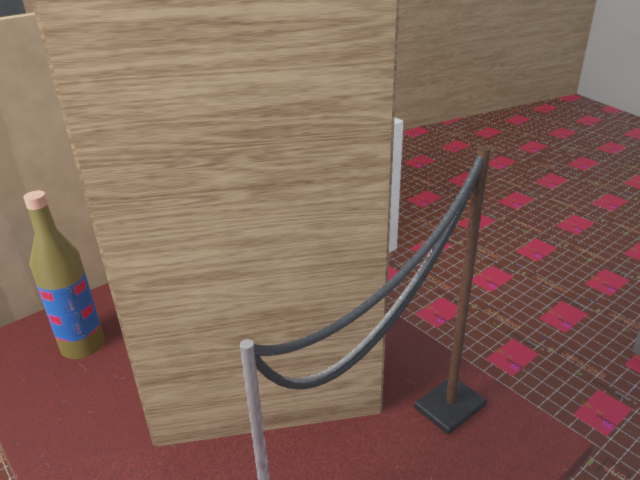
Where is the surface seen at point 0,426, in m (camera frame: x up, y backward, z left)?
(-0.285, -0.888, 0.489)

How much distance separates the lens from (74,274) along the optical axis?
93.8cm

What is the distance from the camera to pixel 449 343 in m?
1.957

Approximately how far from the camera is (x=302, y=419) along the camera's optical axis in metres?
0.868

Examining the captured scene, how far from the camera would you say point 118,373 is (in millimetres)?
977

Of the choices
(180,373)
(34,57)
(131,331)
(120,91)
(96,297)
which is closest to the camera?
(120,91)

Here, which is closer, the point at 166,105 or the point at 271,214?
the point at 166,105

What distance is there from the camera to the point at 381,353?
0.823 meters

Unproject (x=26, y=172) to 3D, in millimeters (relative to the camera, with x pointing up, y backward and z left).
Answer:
(119, -1026, 519)

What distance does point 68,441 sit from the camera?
0.861m

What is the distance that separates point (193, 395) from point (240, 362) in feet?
0.282

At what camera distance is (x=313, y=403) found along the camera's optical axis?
0.854 meters

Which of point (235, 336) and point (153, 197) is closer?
point (153, 197)

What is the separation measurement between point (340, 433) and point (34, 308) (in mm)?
670

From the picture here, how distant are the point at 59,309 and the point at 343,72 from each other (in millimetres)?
638

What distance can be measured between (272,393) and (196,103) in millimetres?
433

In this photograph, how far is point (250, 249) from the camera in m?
0.697
